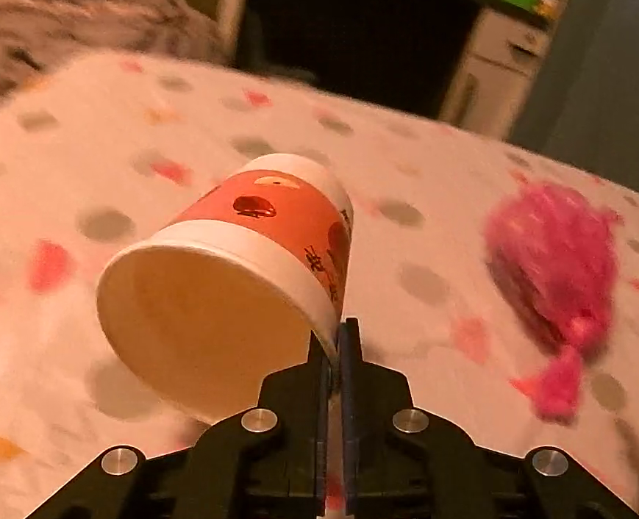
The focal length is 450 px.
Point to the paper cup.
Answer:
[231, 271]

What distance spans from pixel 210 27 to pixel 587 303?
120.4cm

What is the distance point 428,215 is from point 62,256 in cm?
24.8

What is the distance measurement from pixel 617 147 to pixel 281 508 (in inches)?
39.35

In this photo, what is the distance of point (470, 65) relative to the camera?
46.26 inches

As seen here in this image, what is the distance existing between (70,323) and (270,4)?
1456mm

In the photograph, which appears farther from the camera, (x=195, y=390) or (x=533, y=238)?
(x=533, y=238)

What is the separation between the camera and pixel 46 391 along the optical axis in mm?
152

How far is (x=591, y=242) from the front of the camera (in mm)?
218

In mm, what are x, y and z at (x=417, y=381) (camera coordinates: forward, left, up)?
(206, -46, -59)

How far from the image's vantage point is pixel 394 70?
4.381ft

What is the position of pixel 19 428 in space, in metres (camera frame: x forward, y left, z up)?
(0.136, 0.116, -0.067)

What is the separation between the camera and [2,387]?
0.477 ft

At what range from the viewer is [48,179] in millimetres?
249

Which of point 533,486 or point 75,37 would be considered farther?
point 75,37

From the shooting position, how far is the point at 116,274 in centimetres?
11.7

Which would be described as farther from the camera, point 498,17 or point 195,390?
point 498,17

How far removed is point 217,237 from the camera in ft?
0.352
